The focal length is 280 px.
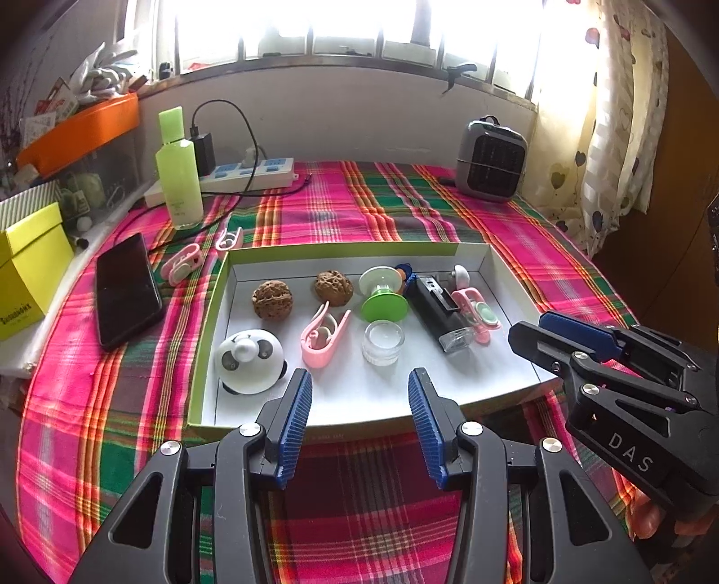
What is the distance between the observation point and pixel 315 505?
121 millimetres

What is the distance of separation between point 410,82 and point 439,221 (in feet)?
1.213

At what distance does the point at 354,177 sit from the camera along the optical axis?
41.6 centimetres

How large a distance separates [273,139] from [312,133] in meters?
0.081

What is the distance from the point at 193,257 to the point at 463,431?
26.7 cm

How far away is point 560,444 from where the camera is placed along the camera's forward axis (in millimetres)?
61

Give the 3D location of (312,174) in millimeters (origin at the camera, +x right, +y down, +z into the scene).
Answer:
(-76, -214, 413)

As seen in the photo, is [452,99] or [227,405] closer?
[227,405]

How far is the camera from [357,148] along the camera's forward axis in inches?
20.66

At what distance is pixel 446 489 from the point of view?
64mm

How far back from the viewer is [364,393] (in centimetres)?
16.9

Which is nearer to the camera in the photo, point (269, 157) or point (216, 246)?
point (216, 246)

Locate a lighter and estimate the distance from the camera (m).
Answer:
(437, 311), 0.197 m

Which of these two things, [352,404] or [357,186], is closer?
[352,404]

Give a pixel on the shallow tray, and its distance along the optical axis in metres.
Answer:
[216, 315], 0.171 metres

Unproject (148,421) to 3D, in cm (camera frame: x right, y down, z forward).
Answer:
(-14.4, 7.9, 13.5)

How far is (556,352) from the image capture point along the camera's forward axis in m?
0.106

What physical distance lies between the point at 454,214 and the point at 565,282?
0.178 m

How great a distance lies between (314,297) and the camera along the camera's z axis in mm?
222
